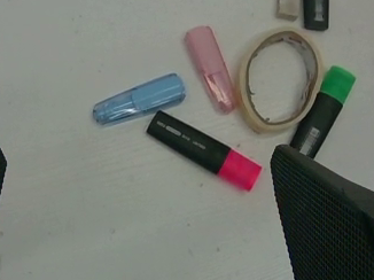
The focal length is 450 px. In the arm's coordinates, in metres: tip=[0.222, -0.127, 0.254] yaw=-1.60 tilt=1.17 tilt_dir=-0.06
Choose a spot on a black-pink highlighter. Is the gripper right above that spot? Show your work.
Black-pink highlighter: pixel (204, 150)
Where the gripper would land: (125, 222)
Error right in the image ≈ 0.066 m
Error up in the image ≈ 0.060 m
Image right, in the arm's axes = (cos(yaw), sin(yaw)) = (cos(-1.60), sin(-1.60)) = (-0.029, -1.000)
Image up, in the arm's axes = (-sin(yaw), cos(yaw)) = (1.000, -0.029)
Move = error right · image right + error up · image up = 0.066 · (-0.029, -1.000) + 0.060 · (1.000, -0.029) = (0.058, -0.068) m
New position = tip + move = (0.222, -0.127) + (0.058, -0.068) = (0.280, -0.195) m
Length of the move = √(0.058² + (-0.068)²) = 0.089 m
Lined up (within 0.02 m)? 0.089 ≥ 0.02, so no
